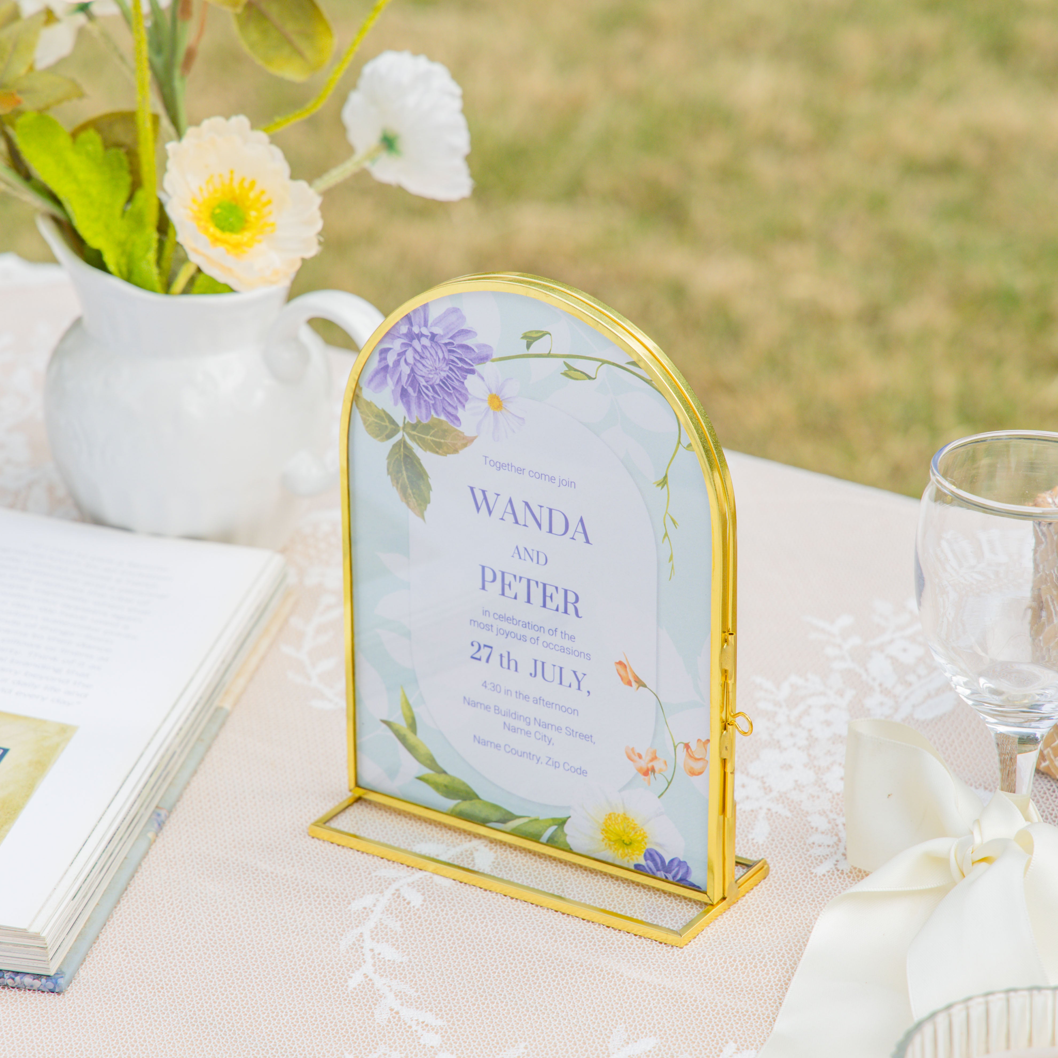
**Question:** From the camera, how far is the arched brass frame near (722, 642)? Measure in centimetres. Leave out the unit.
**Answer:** 60.0

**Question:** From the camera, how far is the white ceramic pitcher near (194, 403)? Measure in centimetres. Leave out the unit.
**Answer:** 77.9

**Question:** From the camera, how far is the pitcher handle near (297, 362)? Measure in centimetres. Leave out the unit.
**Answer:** 79.5

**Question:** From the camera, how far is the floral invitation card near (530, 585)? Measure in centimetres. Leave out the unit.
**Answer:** 63.2

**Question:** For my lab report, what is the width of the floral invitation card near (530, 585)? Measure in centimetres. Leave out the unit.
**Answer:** 11.9

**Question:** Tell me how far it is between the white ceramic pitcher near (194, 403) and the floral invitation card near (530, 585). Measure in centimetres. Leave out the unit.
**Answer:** 21.0

